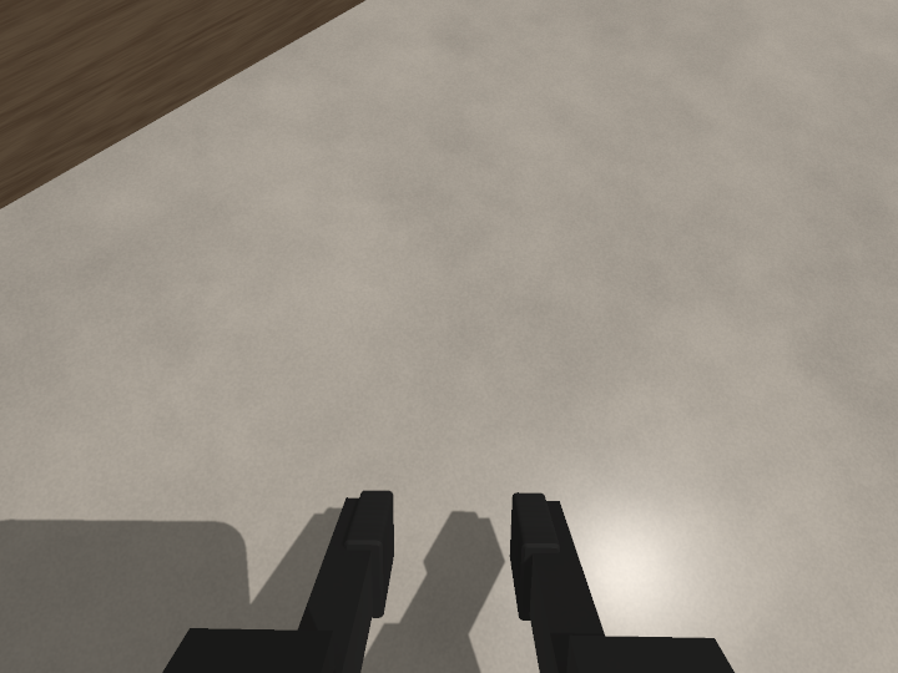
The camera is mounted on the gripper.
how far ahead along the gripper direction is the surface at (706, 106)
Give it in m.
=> 0.106 meters
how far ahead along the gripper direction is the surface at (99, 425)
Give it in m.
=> 0.024 meters
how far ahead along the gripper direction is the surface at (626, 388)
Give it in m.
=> 0.041 meters
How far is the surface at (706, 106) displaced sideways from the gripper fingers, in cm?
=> 8.5 centimeters right
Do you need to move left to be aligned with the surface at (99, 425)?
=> Yes
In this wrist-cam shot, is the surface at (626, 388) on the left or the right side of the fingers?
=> Right
